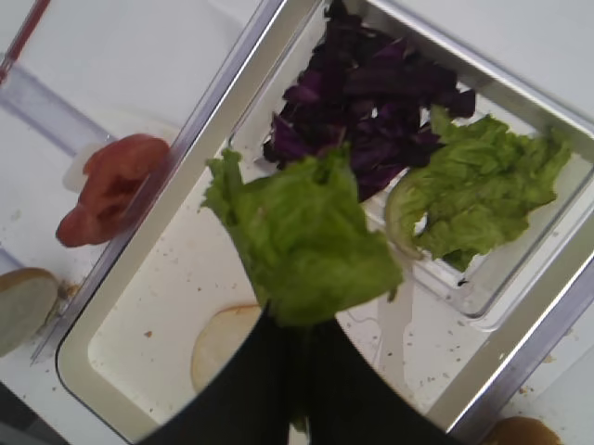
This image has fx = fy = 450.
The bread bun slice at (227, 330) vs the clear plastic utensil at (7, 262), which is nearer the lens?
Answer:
the bread bun slice
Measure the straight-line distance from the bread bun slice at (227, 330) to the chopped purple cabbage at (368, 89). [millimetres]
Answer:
around 197 millimeters
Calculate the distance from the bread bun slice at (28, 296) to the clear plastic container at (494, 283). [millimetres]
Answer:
around 332 millimeters
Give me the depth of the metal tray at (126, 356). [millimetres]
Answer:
around 365 millimeters
